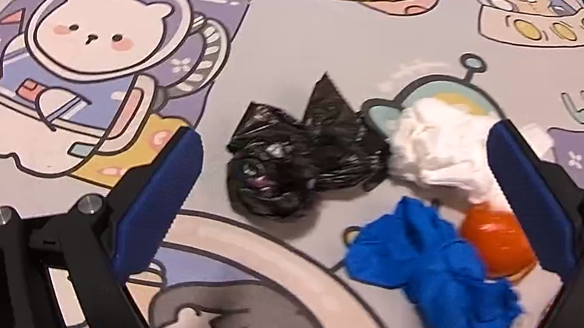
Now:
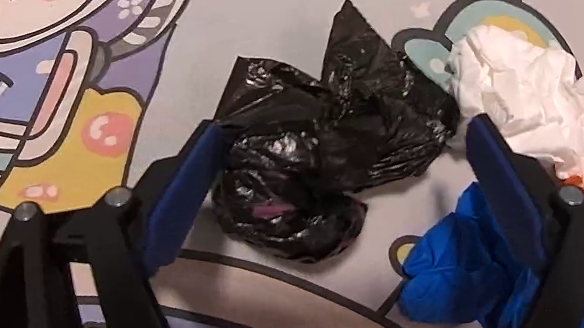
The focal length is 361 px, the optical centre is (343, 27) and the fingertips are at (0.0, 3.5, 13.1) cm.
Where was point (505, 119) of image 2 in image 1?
[424, 156]
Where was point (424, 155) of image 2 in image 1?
[359, 173]
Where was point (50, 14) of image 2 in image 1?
[120, 60]
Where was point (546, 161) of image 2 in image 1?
[458, 187]
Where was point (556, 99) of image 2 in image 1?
[472, 148]
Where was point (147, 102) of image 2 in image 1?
[194, 126]
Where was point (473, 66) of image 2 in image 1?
[410, 123]
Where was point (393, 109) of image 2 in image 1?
[349, 146]
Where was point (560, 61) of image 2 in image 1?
[483, 125]
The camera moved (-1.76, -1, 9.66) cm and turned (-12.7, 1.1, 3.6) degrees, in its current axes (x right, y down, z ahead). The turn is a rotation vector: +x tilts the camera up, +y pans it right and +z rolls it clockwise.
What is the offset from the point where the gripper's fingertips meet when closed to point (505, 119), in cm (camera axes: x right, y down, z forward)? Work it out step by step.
Same point in image 1: (424, 156)
Lens distortion: too large to triangulate
Depth ≈ 14.7 cm
Right of the camera ≈ 7.3 cm
Down from the camera ≈ 4.1 cm
From the fingertips = (right, down, depth) - fingertips = (7.3, 4.1, 14.7) - (0.0, 3.5, 13.1) = (7.3, 0.6, 1.6) cm
If I closed now, would that point be between the fingertips? no
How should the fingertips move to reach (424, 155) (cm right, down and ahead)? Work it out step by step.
Same point in image 1: (359, 173)
Lens distortion: small
With the camera's turn undone = (359, 173) rotated by (12.7, -1.1, -3.6) degrees = (357, 85)
Parallax in y = 85 - 155 = -70 px
Pixels from centre = 85 - 27 = 58 px
Depth = (focal length × move down - pixels from centre × move ahead) / parallax = (361 × (-1) - 58 × 9.66) / (-70) = (-361 - 560.28) / (-70) = -921.28 / (-70) = 13.2 cm
Right of the camera ≈ 3.1 cm
Down from the camera ≈ 5.0 cm
From the fingertips = (right, down, depth) - fingertips = (3.1, 5.0, 13.2) - (0.0, 3.5, 13.1) = (3.1, 1.5, 0.1) cm
If I closed now, would that point be between the fingertips? maybe
